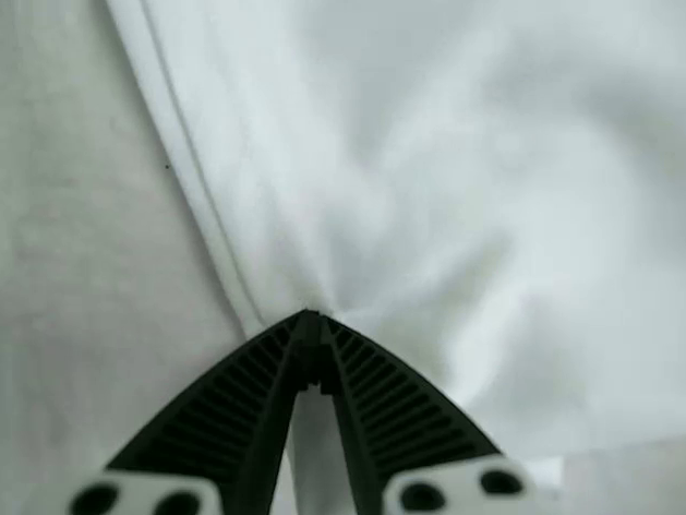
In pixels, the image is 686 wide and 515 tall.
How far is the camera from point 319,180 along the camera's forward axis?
0.403 feet

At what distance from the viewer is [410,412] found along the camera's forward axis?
9.3 cm

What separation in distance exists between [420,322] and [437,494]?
5.6 centimetres

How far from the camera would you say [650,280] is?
0.126 metres

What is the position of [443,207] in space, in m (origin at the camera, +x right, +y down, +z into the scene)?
(0.025, -0.012, 0.124)

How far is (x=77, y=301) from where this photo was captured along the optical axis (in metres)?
0.128

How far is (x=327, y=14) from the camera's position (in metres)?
0.116

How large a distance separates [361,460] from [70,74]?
0.110m

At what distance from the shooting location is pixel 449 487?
0.074m

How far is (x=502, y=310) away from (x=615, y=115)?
0.180 ft

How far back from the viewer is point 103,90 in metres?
0.119

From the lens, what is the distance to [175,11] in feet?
0.377

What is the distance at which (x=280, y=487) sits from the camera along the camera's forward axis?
0.136 meters

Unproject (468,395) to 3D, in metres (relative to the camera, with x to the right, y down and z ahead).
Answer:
(0.033, 0.036, 0.129)

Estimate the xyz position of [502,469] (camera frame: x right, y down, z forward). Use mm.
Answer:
(25, 33, 78)

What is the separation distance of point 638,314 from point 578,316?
0.049ft

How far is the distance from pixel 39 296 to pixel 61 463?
0.156 feet
